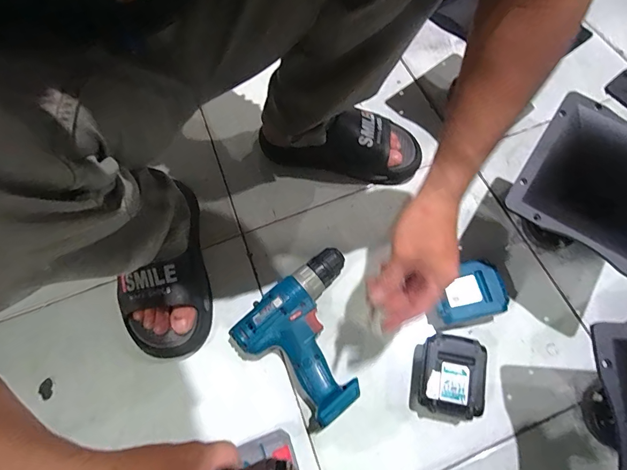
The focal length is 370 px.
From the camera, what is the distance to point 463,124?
0.308 meters

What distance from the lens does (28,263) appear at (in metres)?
0.210

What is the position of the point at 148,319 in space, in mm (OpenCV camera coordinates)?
(-219, 113, 507)

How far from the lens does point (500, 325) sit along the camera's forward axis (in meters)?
0.500

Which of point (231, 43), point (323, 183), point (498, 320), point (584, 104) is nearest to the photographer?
point (231, 43)

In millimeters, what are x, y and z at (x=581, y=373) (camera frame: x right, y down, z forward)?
(351, 181, 459)

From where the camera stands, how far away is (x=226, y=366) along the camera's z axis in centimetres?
51.0

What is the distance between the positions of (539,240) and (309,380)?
0.389 meters

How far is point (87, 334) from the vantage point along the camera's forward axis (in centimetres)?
55.7

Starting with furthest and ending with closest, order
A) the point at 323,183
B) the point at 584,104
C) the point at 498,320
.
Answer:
the point at 323,183 > the point at 498,320 > the point at 584,104

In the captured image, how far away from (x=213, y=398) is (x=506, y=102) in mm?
475

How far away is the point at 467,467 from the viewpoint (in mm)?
435

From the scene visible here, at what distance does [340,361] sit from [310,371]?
2.15 inches

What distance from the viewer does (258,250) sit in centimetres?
58.4

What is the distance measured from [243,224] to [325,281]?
0.566 feet

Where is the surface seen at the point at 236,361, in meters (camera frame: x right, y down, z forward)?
(-0.104, 0.173, 0.513)

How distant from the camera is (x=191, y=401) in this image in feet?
1.612

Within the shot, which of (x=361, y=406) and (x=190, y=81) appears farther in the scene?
(x=361, y=406)

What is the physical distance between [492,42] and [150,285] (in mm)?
464

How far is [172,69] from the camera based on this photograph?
0.375 metres

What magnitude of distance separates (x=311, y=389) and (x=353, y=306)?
0.426ft

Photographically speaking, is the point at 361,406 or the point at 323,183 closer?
the point at 361,406

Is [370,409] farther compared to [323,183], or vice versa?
[323,183]
